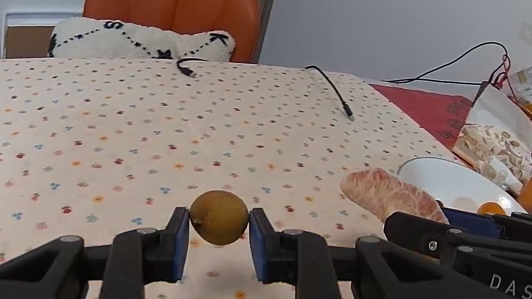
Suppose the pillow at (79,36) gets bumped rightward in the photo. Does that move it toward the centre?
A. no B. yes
B. yes
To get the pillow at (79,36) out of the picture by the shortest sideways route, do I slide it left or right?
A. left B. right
A. left
